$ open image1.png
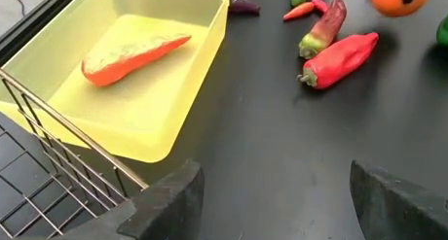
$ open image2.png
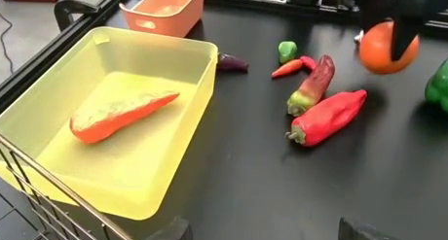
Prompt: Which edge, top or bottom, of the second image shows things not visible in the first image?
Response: top

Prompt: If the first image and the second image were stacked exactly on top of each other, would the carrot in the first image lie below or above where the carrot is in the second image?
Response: above

